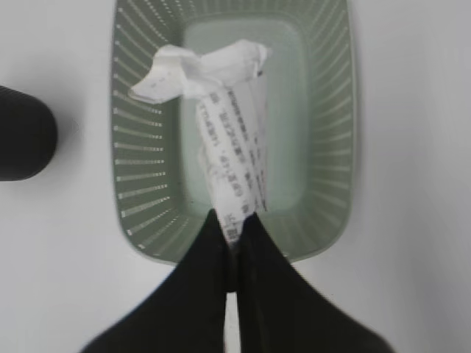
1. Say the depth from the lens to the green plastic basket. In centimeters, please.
Approximately 27.6cm
